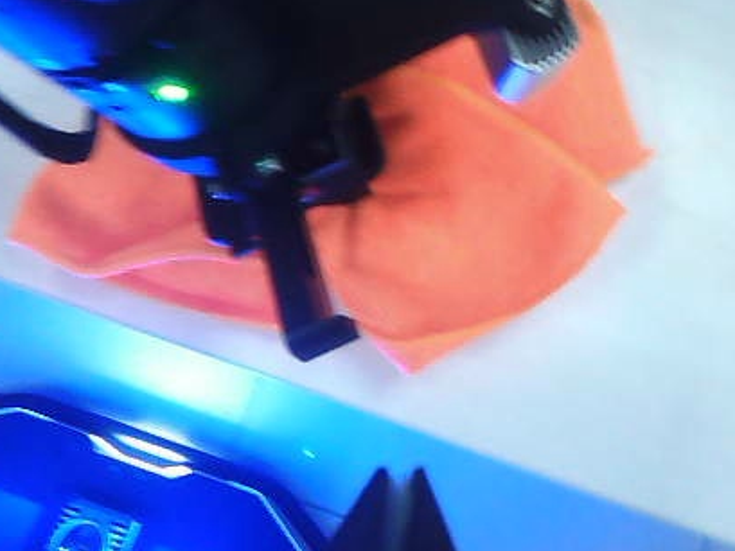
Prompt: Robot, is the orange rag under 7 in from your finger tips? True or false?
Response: False.

